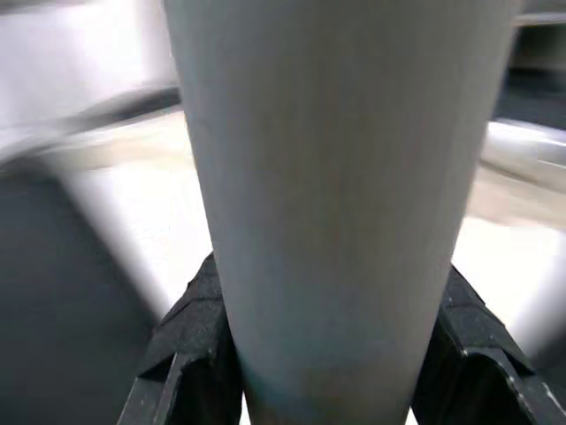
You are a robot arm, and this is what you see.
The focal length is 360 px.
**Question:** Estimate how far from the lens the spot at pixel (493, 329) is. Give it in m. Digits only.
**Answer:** 0.062

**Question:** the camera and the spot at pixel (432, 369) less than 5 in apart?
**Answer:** yes

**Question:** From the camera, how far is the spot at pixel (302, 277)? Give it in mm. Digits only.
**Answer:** 50

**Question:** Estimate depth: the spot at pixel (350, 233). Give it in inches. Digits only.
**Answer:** 1.9

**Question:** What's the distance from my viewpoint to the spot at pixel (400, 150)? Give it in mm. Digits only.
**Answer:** 44

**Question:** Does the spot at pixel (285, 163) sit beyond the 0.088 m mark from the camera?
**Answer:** no

